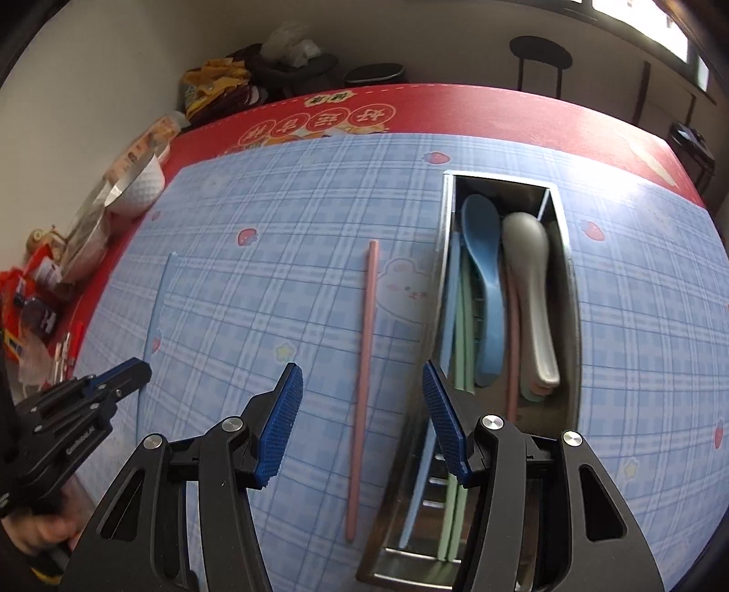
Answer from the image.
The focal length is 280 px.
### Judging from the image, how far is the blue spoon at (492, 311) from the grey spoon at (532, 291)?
3.4 cm.

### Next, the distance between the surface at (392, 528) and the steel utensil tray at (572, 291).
17.8 cm.

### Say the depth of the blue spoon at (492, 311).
16.3 cm.

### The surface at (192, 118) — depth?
61.6 cm.

